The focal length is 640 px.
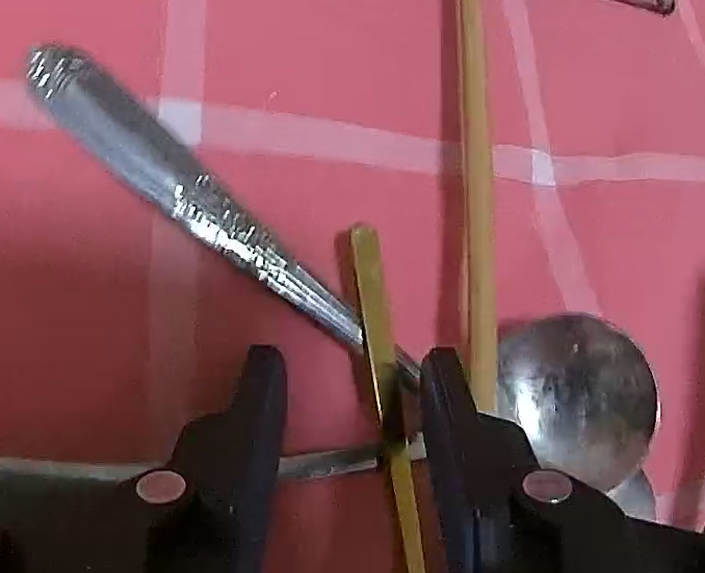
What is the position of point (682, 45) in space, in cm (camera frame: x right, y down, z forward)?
(13.2, -9.2, 21.6)

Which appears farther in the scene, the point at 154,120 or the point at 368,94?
the point at 368,94

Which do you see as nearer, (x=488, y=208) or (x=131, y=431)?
(x=131, y=431)

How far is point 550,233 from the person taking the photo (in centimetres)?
16.6

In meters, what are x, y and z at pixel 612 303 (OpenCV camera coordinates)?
(0.072, 0.006, 0.169)

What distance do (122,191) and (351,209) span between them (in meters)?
0.051

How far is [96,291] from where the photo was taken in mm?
114

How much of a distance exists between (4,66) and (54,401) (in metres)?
0.068

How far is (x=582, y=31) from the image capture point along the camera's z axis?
0.633 ft

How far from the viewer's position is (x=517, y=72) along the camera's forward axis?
0.577 ft

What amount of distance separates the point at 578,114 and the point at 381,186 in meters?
0.077

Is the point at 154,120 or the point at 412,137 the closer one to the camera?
the point at 154,120

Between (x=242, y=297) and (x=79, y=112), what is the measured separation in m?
0.050

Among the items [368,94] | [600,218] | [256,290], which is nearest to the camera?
[256,290]

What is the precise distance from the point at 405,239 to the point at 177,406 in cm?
6.4

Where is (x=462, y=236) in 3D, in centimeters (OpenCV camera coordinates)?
(2.7, -1.2, 15.5)

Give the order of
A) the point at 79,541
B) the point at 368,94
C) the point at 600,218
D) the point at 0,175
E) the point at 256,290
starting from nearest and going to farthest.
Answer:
the point at 79,541, the point at 0,175, the point at 256,290, the point at 368,94, the point at 600,218

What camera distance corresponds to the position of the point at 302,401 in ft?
0.421

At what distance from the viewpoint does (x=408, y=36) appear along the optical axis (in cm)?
16.0

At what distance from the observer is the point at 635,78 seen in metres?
0.198

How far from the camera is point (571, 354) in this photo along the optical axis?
5.36 inches

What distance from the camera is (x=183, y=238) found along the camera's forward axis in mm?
124

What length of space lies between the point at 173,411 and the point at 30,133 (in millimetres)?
61
